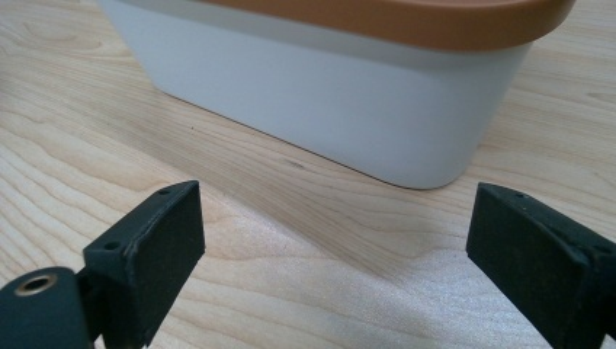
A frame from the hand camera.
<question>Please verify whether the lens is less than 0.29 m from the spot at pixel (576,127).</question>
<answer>Yes</answer>
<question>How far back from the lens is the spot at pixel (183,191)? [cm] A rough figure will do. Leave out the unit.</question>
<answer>9</answer>
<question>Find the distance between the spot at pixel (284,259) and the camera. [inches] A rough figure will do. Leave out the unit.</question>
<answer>6</answer>
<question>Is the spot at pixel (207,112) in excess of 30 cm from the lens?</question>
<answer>No</answer>
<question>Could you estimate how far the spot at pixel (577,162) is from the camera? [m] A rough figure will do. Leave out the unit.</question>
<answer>0.16</answer>
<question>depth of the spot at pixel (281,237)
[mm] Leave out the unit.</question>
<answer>155</answer>
